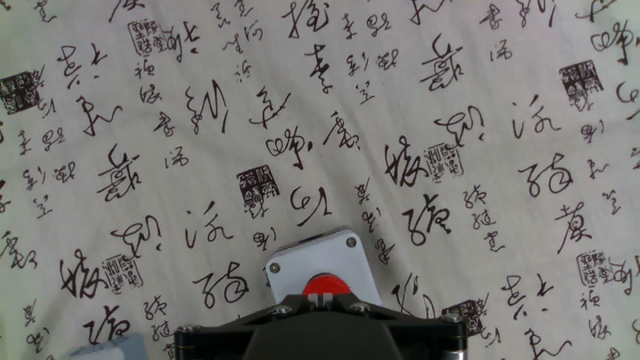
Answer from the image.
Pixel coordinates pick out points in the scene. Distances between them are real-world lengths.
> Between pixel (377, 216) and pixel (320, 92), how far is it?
~0.118 m
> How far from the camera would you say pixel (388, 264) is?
Pixel (388, 264) sits about 0.386 m away.
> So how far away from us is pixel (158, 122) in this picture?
Maybe 0.391 m.
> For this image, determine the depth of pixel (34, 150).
About 0.390 m.
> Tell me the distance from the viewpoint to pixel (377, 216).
I'd estimate 0.387 m.
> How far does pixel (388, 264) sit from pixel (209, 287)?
About 0.155 m.
